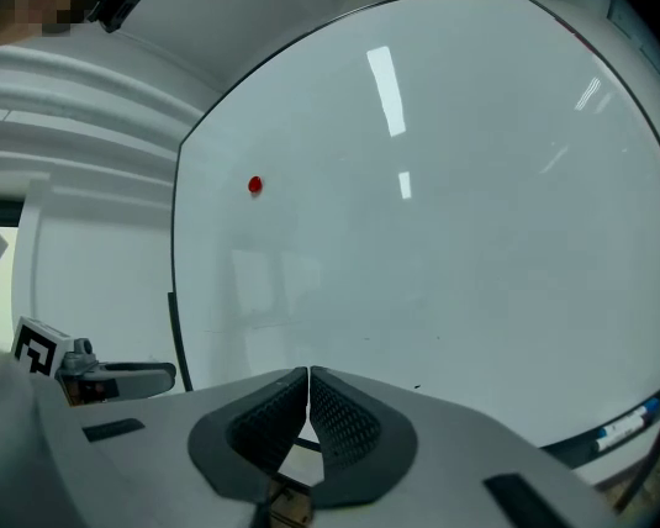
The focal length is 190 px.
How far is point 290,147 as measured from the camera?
283 mm

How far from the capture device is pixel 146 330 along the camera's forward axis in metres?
0.682

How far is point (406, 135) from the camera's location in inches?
8.14

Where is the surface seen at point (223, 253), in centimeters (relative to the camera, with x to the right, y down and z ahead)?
(-21.4, -2.3, 34.3)

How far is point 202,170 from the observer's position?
1.358 feet

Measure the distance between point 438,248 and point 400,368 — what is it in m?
0.141

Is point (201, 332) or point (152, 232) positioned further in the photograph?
point (152, 232)

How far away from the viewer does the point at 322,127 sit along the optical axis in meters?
0.259

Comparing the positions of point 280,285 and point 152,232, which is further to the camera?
point 152,232

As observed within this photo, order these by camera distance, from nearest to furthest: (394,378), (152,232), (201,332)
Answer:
1. (394,378)
2. (201,332)
3. (152,232)

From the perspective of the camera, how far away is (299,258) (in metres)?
0.262

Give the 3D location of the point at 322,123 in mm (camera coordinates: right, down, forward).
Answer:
(-7, -222, 260)

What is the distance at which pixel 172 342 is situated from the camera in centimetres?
78.9

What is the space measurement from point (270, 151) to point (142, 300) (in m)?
1.054

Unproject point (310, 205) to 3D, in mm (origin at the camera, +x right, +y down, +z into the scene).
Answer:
(-27, -84, 260)

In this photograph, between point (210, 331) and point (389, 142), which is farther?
point (210, 331)

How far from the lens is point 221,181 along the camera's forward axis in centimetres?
36.6

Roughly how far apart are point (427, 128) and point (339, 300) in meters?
0.244

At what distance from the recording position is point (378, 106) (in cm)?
22.3

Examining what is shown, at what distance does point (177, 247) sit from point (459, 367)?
0.690 metres

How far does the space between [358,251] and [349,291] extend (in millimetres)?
51

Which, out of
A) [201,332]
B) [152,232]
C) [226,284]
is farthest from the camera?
[152,232]

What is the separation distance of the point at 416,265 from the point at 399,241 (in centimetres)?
3.3
